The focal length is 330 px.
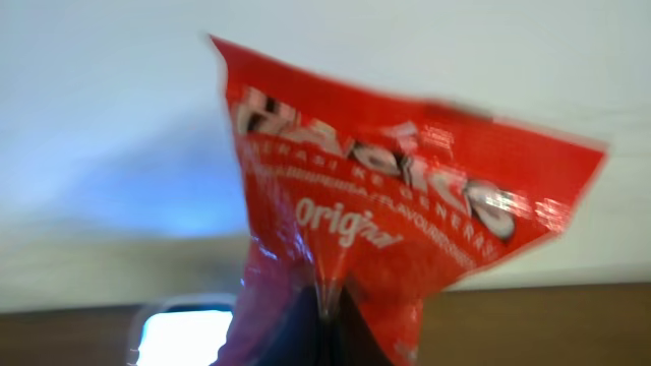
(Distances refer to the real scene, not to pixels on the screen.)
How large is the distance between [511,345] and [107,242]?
0.363 m

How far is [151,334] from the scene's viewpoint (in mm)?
240

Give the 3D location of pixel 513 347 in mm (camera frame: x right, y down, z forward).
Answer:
(165, 144, 284)

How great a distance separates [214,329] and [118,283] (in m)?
0.147

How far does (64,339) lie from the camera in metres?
0.330

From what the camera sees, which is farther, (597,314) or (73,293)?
(73,293)

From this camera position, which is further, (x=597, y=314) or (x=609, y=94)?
(x=597, y=314)

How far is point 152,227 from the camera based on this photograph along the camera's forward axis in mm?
276

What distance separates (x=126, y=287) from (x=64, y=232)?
0.082m

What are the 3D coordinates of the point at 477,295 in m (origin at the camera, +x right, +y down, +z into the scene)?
(0.150, 0.110, 0.317)

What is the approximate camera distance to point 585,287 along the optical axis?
0.311m

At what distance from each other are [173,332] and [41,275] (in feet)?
0.573

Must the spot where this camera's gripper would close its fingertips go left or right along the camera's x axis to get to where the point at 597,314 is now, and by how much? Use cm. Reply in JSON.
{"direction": "right", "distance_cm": 24.8}

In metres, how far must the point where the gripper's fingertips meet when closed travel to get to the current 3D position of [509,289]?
0.296

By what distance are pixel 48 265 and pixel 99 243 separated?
0.066 m

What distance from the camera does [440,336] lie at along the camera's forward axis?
29.6 cm

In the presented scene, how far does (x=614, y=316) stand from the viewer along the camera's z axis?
0.291 meters

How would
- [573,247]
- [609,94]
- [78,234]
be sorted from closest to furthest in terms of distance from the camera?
[609,94] < [78,234] < [573,247]

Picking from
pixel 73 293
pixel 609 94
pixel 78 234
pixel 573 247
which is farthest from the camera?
pixel 73 293

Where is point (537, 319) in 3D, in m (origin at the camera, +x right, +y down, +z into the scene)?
(0.195, 0.125, 0.296)

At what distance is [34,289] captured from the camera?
0.327m

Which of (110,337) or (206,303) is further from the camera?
(110,337)

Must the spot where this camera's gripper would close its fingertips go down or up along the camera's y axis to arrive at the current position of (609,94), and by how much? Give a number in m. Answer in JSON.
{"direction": "up", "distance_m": 0.091}

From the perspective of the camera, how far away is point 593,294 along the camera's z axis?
306 millimetres

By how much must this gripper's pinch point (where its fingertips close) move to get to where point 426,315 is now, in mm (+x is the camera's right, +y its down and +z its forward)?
(98, 91, 214)

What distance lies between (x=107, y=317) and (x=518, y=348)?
15.64 inches

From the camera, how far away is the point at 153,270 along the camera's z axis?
307 mm
